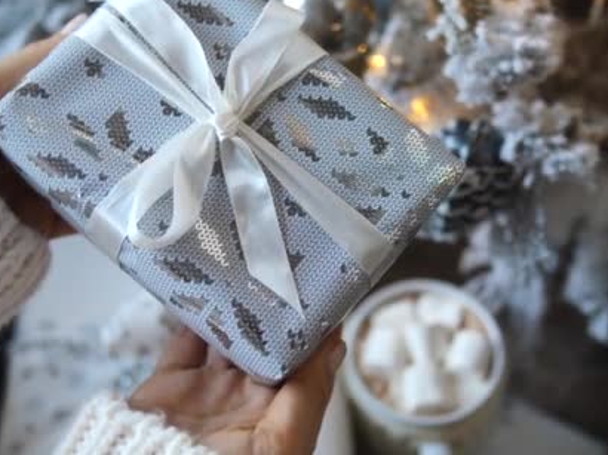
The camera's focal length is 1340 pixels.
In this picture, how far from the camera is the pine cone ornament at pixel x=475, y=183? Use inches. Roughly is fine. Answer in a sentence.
Relative to the camera, the pine cone ornament at pixel x=475, y=183 sits at a depth of 28 in.
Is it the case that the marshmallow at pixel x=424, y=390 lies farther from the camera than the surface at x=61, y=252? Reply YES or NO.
NO
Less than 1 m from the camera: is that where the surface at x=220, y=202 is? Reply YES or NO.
YES
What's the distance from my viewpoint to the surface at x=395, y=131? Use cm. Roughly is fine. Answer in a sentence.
The camera sees the surface at x=395, y=131 at a depth of 62 cm.
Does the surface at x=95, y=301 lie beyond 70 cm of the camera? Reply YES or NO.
YES
